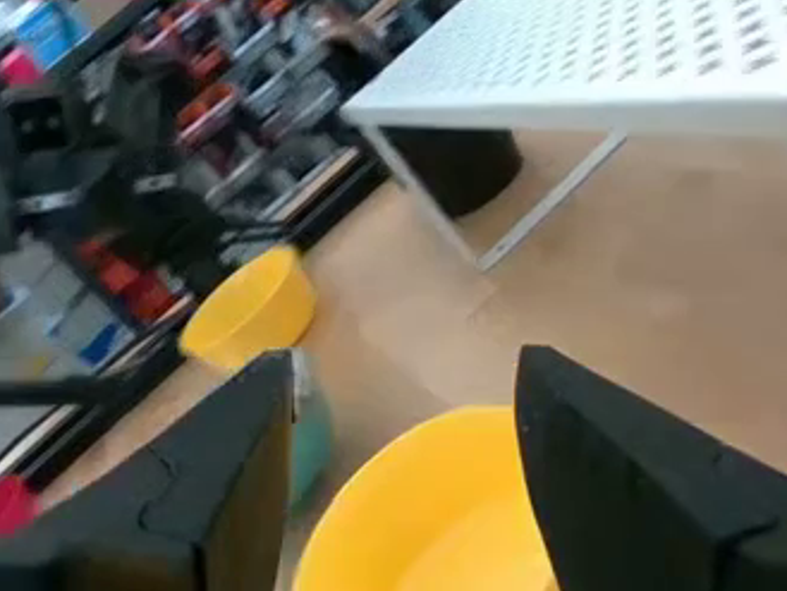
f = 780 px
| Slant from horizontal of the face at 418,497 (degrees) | 74 |
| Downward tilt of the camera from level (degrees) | 25 |
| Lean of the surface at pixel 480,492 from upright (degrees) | 19 |
